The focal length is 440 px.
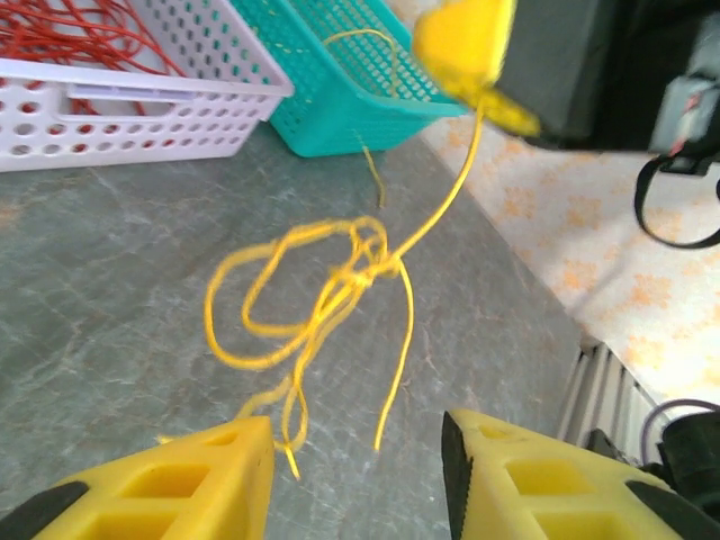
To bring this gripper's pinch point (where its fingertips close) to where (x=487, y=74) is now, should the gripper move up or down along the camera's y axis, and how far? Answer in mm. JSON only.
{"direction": "up", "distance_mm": 105}

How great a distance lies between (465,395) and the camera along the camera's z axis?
385mm

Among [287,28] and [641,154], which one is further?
[287,28]

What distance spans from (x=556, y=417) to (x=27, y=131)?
19.61 inches

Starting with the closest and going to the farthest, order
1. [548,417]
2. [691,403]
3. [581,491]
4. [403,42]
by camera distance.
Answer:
1. [581,491]
2. [548,417]
3. [403,42]
4. [691,403]

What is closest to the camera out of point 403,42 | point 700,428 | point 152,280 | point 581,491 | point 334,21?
point 581,491

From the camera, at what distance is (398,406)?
32.8cm

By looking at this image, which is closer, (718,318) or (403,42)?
(403,42)

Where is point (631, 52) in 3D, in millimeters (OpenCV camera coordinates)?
(103, -82, 163)

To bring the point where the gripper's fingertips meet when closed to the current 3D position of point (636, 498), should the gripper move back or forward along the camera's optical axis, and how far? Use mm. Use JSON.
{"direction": "back", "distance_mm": 35}

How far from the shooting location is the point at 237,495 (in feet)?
0.225

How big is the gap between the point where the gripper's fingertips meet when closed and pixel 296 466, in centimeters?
18.0

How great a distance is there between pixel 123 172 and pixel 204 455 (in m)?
0.275

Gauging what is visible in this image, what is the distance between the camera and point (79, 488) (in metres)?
0.063

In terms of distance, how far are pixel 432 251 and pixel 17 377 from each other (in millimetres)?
389

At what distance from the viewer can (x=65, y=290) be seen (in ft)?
0.751

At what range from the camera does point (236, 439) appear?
7.8 centimetres

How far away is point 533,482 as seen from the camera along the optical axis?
0.071m

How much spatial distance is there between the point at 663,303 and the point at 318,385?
1.803ft

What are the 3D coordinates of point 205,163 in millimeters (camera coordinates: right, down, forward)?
(-118, -85, 348)

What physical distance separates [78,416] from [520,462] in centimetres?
20.5

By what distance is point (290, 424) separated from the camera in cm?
26.6

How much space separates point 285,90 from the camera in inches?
12.52

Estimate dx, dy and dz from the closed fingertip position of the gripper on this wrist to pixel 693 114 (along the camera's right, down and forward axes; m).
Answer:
(0.116, -0.089, 0.057)

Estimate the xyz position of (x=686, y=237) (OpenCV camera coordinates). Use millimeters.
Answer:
(435, -43, 574)

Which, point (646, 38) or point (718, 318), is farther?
point (718, 318)

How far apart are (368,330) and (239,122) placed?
7.37 inches
